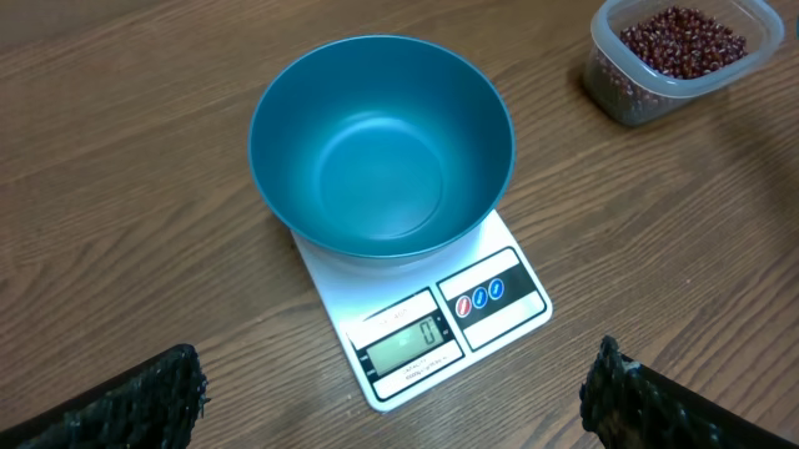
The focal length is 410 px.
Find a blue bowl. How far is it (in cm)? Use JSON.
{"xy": [383, 144], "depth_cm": 32.3}
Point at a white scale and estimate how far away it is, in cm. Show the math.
Location: (428, 312)
Opposite edges: (335, 326), (516, 241)
Apparent size = √((516 − 335)² + (326 − 241)²) = 200 px
Actual size ≈ 15.0 cm
Distance from the camera = focal length × actual size / apparent size = 410 × 15.0 / 200 = 30.8 cm
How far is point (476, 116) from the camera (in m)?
0.29
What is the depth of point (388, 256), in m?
0.23
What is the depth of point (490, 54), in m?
0.42
